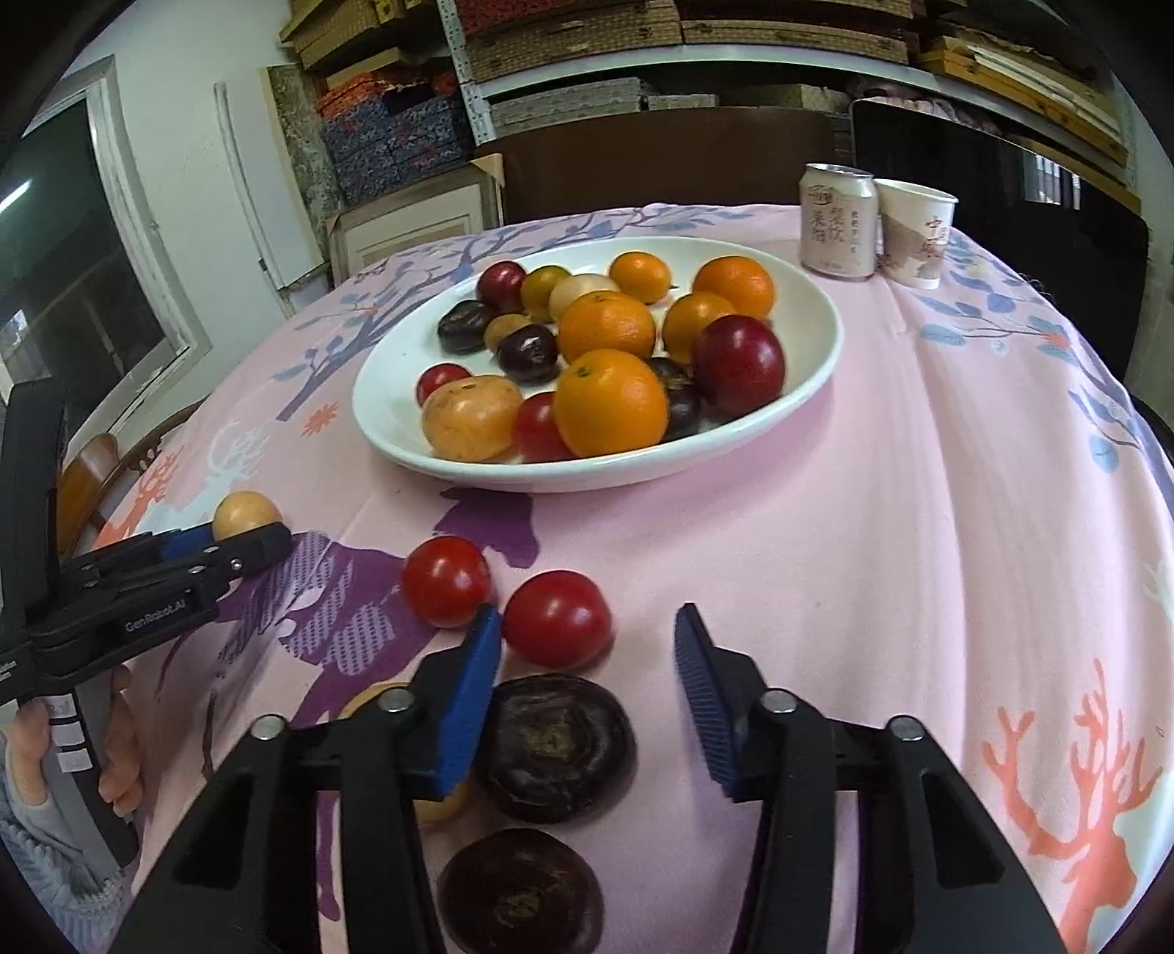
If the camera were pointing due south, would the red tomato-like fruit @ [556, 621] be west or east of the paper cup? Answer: East
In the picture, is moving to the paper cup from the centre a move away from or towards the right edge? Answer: Towards
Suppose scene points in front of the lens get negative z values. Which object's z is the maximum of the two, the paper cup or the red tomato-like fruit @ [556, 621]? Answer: The red tomato-like fruit
